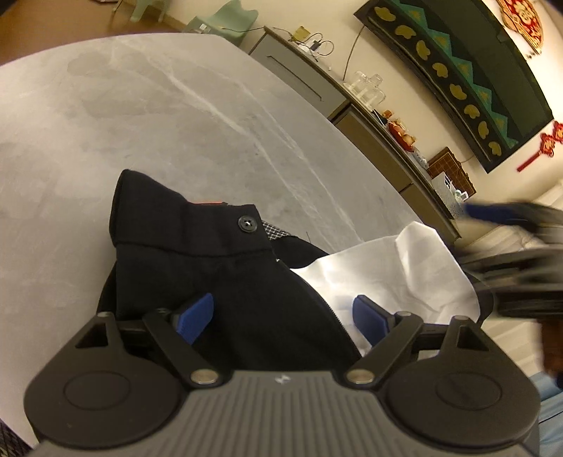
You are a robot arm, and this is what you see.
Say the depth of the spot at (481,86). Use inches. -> 45.2
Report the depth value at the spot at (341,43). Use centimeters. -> 138.9
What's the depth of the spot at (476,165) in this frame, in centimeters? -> 159.4
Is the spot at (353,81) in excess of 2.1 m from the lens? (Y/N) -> N
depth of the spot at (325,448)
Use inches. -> 1.7
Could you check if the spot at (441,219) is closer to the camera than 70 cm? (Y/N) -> N
